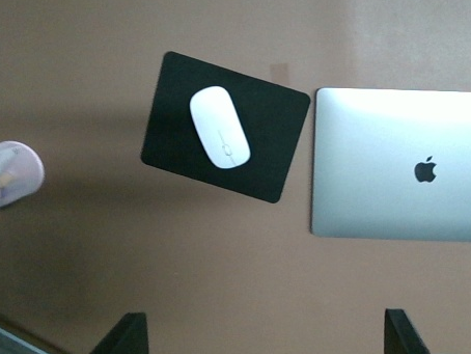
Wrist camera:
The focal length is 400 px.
Report the depth value at the white mouse @ (x=215, y=118). A rough figure will do. Tell me briefly. Somewhere near 53 cm.
Please say distance from gripper finger tip until the laptop @ (x=418, y=165). A rough figure will do. Tell me briefly. It's 43 cm.
left or right to line up w/ the white mouse @ (x=215, y=118)? Tell me briefly. Left, I think.
